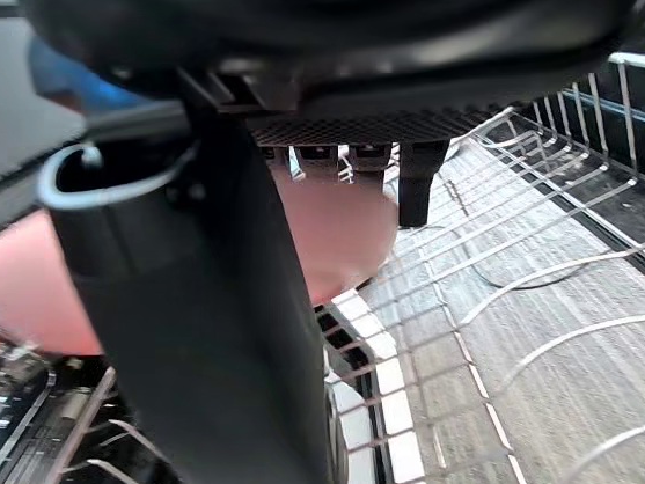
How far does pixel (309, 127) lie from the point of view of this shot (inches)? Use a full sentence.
In camera coordinates, pixel (309, 127) has a depth of 2.9 in.
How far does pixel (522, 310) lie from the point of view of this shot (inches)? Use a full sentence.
In camera coordinates, pixel (522, 310) has a depth of 26.0 in.
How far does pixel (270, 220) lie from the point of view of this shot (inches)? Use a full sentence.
In camera coordinates, pixel (270, 220) has a depth of 2.5 in.
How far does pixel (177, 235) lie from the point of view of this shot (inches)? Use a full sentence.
In camera coordinates, pixel (177, 235) has a depth of 2.0 in.
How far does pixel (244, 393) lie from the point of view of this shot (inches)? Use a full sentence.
In camera coordinates, pixel (244, 393) has a depth of 2.5 in.
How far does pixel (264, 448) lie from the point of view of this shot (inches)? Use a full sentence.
In camera coordinates, pixel (264, 448) has a depth of 2.8 in.
